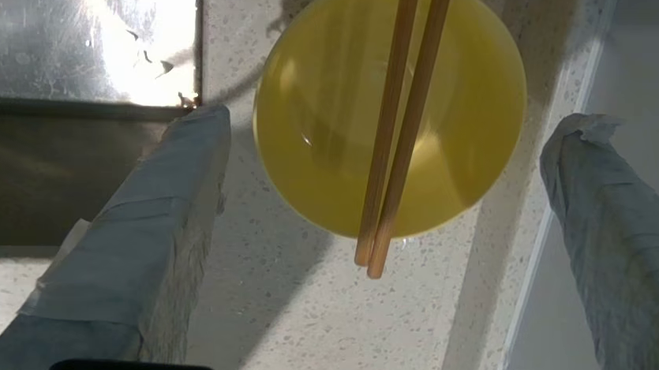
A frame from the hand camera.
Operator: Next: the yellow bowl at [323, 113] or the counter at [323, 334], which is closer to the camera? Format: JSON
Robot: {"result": "yellow bowl"}
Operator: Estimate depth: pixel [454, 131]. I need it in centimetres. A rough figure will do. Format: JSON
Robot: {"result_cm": 25}
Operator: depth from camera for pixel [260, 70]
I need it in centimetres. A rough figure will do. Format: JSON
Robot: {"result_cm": 25}
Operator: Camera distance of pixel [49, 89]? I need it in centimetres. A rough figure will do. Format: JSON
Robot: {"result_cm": 44}
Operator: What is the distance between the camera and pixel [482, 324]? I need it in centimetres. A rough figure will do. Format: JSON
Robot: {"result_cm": 30}
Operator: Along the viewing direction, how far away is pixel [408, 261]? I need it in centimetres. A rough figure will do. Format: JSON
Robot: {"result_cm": 31}
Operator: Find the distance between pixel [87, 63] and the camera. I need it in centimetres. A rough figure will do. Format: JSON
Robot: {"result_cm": 44}
